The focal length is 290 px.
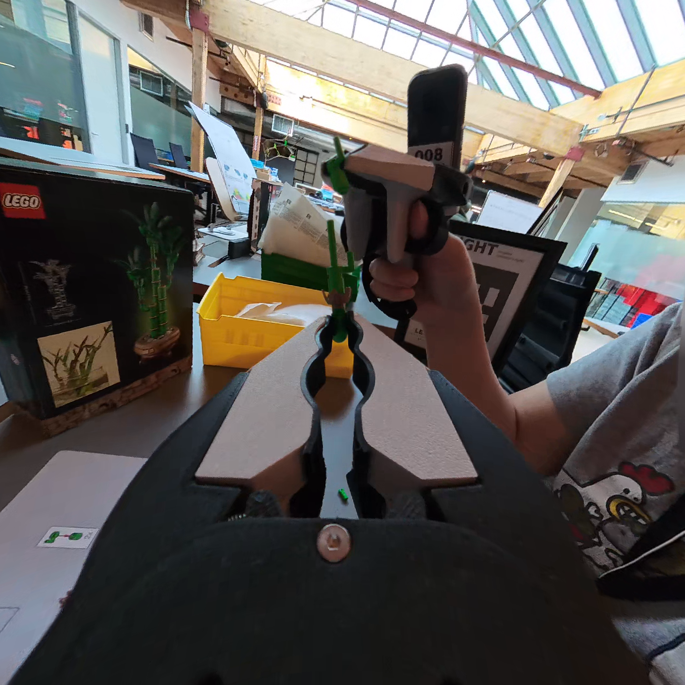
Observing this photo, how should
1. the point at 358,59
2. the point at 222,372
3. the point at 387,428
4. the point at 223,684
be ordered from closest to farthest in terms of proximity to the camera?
the point at 223,684
the point at 387,428
the point at 222,372
the point at 358,59

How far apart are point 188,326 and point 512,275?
1.900 feet

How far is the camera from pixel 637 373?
0.30m

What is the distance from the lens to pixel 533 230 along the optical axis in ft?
2.28

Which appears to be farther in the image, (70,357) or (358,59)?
(358,59)

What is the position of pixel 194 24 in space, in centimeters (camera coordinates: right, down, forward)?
(-235.6, -506.1, 457.8)

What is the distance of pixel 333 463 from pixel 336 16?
24.414ft

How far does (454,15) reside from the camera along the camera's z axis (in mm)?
4750

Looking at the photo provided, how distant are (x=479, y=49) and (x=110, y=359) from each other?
674.7 centimetres

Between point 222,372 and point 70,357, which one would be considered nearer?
point 70,357

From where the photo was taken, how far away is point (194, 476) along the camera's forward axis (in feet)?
0.21

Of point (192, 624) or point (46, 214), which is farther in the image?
point (46, 214)

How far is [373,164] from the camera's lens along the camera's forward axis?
0.14m

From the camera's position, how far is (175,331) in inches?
16.24

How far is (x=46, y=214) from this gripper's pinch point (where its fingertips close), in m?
0.28

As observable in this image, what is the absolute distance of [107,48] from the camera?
4.66 metres

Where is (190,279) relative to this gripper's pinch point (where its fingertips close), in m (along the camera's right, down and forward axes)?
(-0.213, -0.074, 0.251)

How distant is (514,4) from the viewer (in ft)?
14.45

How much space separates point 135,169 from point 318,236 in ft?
8.71

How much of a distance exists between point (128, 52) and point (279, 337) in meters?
7.67

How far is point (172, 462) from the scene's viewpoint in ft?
0.22

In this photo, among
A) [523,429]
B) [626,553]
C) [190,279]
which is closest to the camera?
[626,553]

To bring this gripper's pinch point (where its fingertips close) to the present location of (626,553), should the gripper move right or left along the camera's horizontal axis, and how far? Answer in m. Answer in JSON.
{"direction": "right", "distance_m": 0.268}

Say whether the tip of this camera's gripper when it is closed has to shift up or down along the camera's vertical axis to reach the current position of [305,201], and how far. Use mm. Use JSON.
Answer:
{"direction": "up", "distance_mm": 325}

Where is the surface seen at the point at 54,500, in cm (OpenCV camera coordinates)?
(-26.2, 14.4, 26.1)

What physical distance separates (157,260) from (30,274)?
0.385 feet

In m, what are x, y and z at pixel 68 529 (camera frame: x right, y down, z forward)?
(-0.233, 0.160, 0.245)
